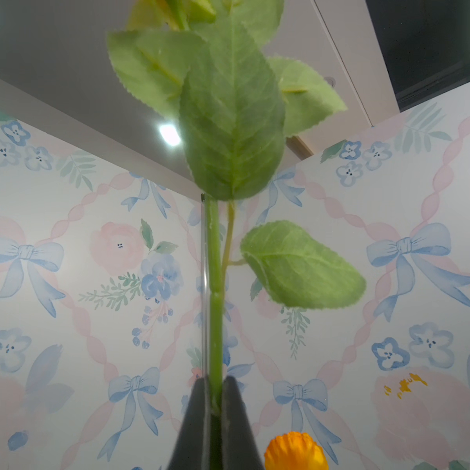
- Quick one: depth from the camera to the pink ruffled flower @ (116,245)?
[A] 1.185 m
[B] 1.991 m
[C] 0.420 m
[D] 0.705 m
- D
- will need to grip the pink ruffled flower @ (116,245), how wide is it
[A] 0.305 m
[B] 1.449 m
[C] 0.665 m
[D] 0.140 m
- D
